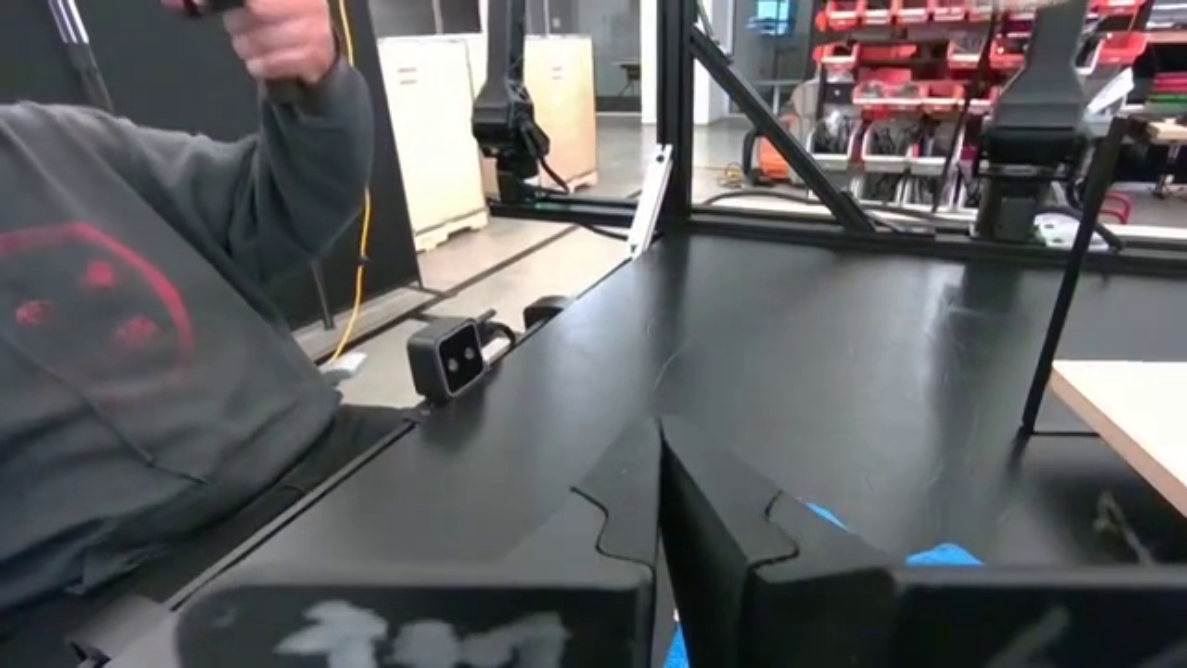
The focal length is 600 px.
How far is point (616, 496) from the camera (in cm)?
7.2
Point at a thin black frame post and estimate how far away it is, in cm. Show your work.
Location: (839, 201)
Opposite edges: (690, 36), (864, 231)
Size in pixels = √((864 - 690)² + (231 - 36)²) = 261 px
Actual size ≈ 28.4 cm
Depth = focal length × actual size / size in pixels = 600 × 28.4 / 261 = 65.3 cm
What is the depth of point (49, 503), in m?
0.497
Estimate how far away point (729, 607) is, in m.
0.065
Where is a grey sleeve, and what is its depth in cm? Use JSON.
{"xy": [266, 192], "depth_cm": 56.0}
